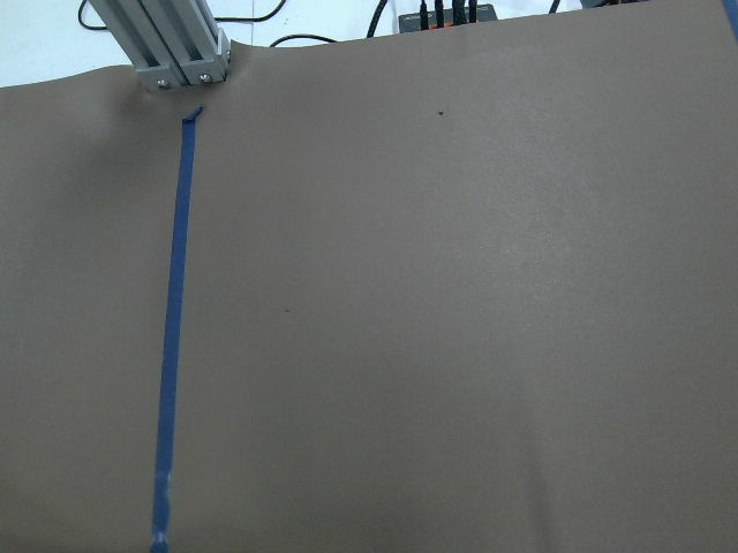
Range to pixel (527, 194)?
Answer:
35 cm.
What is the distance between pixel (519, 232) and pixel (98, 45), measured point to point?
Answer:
52 cm.
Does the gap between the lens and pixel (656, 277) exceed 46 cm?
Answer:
No.
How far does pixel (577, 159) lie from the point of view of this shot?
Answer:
35 cm.
